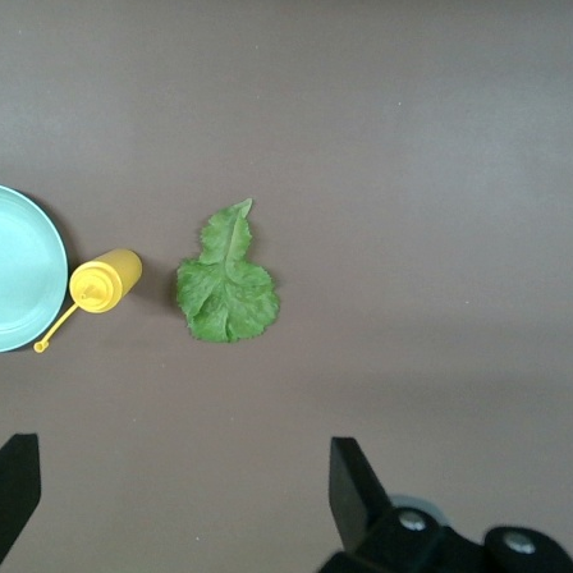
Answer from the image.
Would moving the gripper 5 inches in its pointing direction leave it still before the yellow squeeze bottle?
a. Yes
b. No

a

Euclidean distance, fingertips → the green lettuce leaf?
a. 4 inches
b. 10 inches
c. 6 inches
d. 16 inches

d

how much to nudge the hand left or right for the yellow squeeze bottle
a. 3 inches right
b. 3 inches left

b

